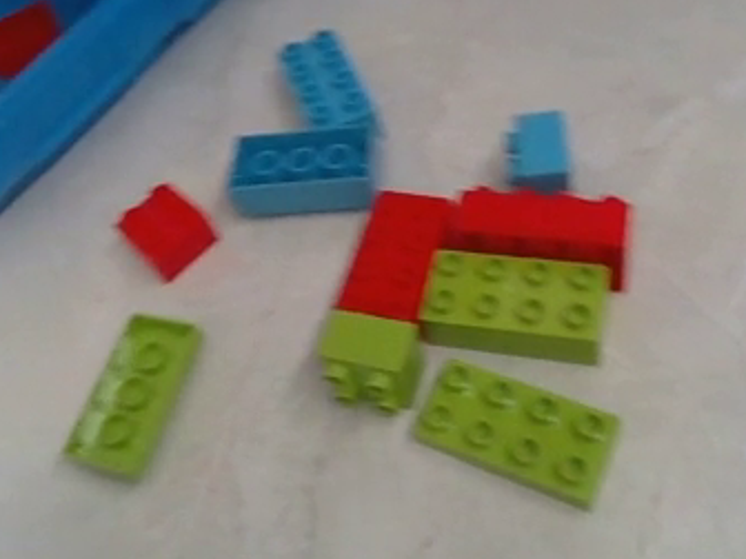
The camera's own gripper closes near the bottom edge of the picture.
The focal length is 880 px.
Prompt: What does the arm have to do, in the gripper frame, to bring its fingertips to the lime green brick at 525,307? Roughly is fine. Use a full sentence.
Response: You'd move 0.07 m to the right, 0.09 m down and 0.20 m forward.

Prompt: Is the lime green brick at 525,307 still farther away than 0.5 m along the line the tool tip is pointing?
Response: No.

